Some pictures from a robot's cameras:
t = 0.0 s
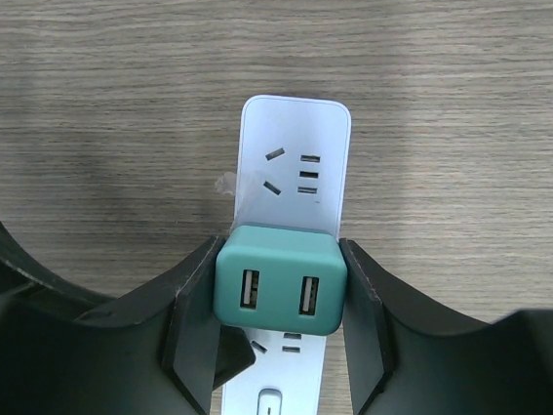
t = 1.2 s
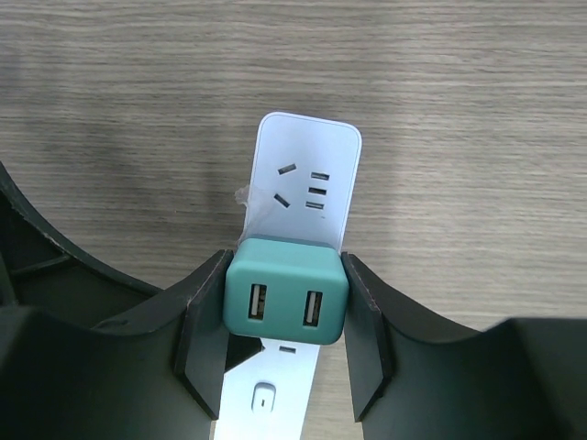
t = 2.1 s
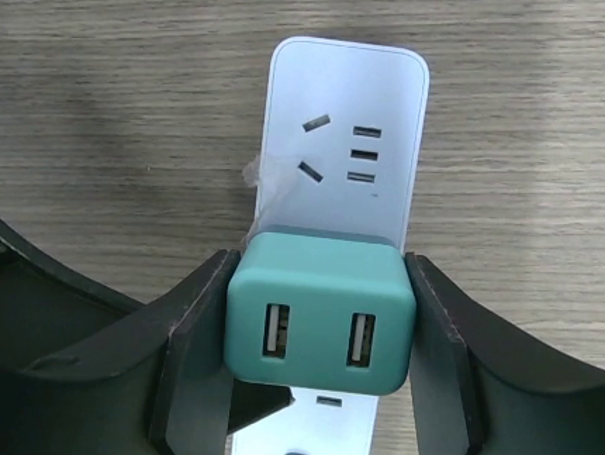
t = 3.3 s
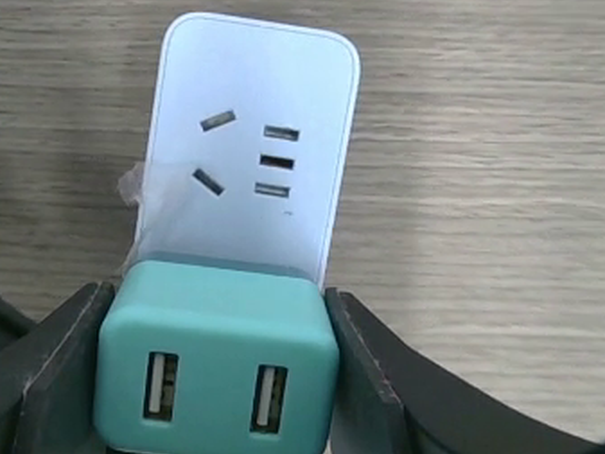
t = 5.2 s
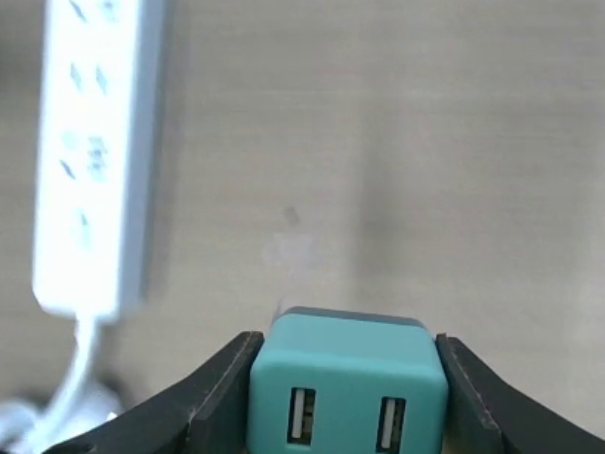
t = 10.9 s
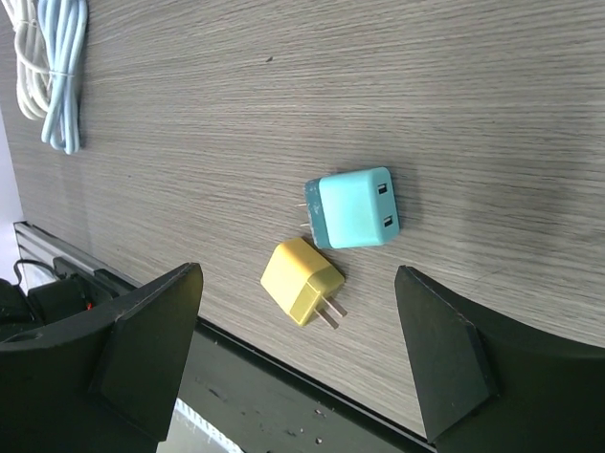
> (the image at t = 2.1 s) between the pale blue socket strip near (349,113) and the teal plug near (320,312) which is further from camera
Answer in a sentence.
From the camera's viewpoint, the farther of the pale blue socket strip near (349,113) and the teal plug near (320,312) is the pale blue socket strip.
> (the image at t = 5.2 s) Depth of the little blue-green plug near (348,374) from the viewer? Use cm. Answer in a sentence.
The little blue-green plug near (348,374) lies at roughly 10.9 cm from the camera.
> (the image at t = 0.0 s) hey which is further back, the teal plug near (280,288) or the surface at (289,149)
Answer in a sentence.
Measured from the camera, the farther of the teal plug near (280,288) and the surface at (289,149) is the surface at (289,149).
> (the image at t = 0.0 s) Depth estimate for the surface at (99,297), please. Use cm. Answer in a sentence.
The depth of the surface at (99,297) is 13.4 cm.
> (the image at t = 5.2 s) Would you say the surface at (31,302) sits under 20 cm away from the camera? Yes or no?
no
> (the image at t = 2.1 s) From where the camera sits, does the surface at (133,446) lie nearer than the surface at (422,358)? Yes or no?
yes
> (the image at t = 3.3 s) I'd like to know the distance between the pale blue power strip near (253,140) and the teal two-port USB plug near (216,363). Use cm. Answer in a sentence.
The real-world distance between the pale blue power strip near (253,140) and the teal two-port USB plug near (216,363) is approximately 5.6 cm.
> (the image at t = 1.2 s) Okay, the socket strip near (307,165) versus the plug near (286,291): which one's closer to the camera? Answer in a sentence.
Of the socket strip near (307,165) and the plug near (286,291), the one in front from the camera's view is the plug.
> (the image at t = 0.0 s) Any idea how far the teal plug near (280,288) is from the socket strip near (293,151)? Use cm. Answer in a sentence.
The 3D distance between the teal plug near (280,288) and the socket strip near (293,151) comes to 5.9 cm.
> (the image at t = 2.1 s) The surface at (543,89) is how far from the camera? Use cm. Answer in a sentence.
From where the picture was taken, the surface at (543,89) is about 16.3 cm away.
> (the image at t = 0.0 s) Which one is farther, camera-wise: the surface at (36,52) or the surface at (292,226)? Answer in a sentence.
Comparing the surface at (292,226) and the surface at (36,52), the more distant object is the surface at (36,52).
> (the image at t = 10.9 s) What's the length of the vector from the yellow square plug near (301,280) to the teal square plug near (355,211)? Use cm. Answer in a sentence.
In the real scene, the yellow square plug near (301,280) and the teal square plug near (355,211) are separated by 6.3 cm, point to point.
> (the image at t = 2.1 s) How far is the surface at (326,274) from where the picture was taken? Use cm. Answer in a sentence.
The z-distance from the camera to the surface at (326,274) is 11.8 cm.
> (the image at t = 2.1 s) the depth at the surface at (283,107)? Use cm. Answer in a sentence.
The surface at (283,107) lies at roughly 15.2 cm from the camera.
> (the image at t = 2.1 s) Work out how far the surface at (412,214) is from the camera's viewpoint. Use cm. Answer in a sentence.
The surface at (412,214) appears at a camera distance of 18.0 cm.
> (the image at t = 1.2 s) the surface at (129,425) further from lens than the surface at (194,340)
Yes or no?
no
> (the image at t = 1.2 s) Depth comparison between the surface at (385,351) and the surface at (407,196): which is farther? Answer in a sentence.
When the surface at (385,351) and the surface at (407,196) are compared by camera distance, the farther is the surface at (407,196).
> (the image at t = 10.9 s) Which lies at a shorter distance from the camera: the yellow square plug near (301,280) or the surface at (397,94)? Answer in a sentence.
The nearer to the camera, of the yellow square plug near (301,280) and the surface at (397,94), is the surface at (397,94).
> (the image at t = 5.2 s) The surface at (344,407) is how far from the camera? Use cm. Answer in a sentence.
In camera coordinates, the surface at (344,407) has a depth of 11.0 cm.
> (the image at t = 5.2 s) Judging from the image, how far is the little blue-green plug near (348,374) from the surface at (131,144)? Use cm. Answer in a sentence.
The estimated distance from the surface at (131,144) to the little blue-green plug near (348,374) is 19.7 cm.
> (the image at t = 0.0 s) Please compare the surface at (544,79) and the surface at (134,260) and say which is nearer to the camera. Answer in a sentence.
Of the surface at (544,79) and the surface at (134,260), nearest the camera position is the surface at (544,79).
